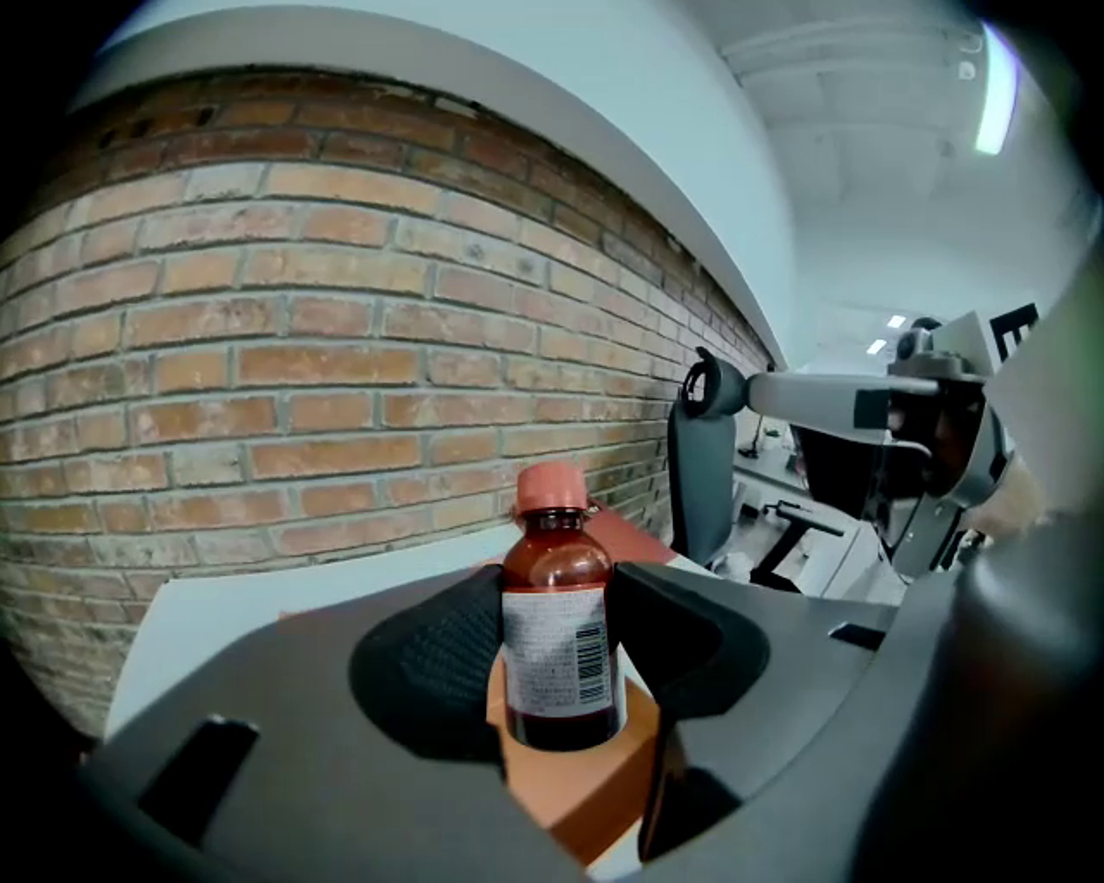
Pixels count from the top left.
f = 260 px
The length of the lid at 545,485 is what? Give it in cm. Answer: 2.5cm
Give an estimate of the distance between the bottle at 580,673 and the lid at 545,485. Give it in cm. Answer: 6.9cm
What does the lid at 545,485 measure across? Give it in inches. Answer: 0.7in
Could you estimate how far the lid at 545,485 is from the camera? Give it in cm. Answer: 9.7cm
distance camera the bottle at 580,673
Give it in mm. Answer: 71mm
